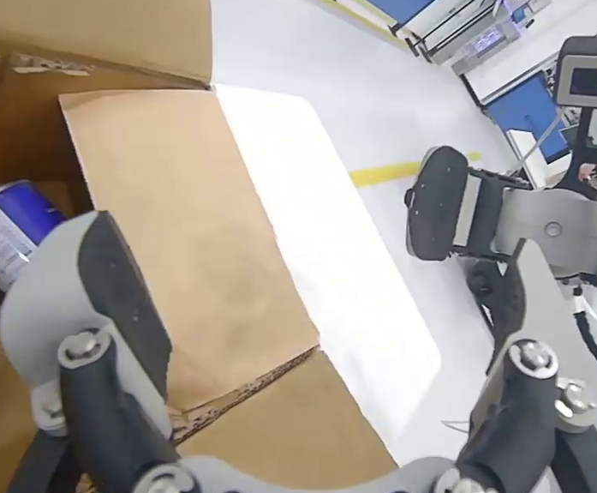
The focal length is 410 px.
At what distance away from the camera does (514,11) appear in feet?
15.817

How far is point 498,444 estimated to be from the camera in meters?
0.068

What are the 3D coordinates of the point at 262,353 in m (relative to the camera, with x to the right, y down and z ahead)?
(-0.024, 0.072, 0.280)

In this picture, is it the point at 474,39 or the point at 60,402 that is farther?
the point at 474,39

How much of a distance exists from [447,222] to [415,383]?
0.542 meters

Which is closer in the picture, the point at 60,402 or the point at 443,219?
the point at 60,402

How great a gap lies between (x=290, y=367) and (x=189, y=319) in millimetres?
78

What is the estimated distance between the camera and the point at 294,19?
2599 mm

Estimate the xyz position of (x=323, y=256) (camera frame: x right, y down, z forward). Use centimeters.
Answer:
(4.0, 1.6, 64.4)

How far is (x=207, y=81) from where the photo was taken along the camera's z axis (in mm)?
340

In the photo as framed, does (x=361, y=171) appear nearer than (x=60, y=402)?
No

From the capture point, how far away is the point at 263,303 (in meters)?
0.297

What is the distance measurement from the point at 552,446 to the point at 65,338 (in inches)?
3.64

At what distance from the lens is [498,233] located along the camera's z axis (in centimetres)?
22.8

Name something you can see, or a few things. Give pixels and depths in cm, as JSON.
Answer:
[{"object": "blue can", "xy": [3, 224], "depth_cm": 28.5}]

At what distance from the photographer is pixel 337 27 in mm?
3137

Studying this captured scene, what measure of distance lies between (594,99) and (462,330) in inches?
96.62

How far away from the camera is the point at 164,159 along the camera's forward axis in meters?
0.296
